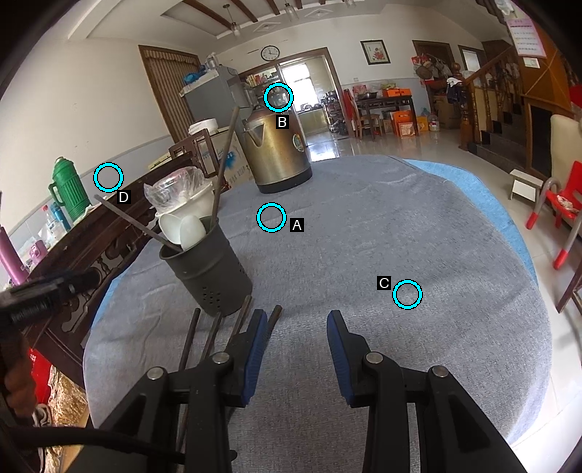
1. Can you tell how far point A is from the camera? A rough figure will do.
399 mm
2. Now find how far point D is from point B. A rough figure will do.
3616 mm
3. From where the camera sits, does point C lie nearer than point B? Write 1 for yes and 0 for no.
1
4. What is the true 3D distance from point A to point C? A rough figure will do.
282 mm
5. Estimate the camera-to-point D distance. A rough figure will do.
1284 mm
